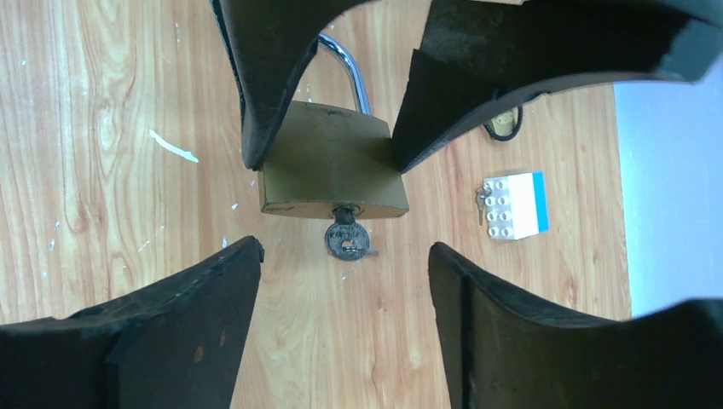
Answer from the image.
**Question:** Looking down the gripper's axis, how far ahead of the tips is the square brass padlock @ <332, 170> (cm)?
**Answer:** 2.5 centimeters.

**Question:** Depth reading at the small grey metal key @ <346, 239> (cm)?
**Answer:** 15.0 centimeters.

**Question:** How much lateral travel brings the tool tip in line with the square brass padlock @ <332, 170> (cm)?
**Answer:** 0.4 centimeters left.

